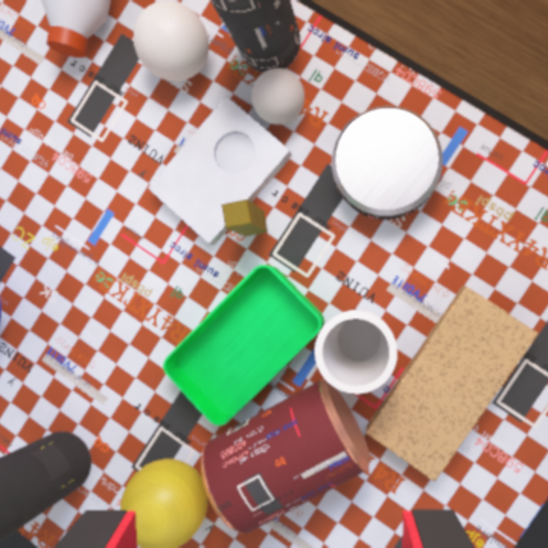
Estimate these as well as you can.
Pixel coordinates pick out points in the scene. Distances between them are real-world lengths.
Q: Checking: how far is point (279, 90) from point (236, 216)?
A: 0.105 m.
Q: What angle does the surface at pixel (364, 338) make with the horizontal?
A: 0 deg.
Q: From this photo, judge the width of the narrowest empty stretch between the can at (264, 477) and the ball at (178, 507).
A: 0.018 m.
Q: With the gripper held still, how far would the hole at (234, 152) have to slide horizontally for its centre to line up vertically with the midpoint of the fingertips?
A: 0.189 m.
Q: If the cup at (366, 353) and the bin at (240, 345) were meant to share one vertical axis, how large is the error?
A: 0.093 m.
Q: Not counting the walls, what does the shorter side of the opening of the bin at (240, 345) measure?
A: 0.068 m.
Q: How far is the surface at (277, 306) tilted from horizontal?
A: 0 deg.
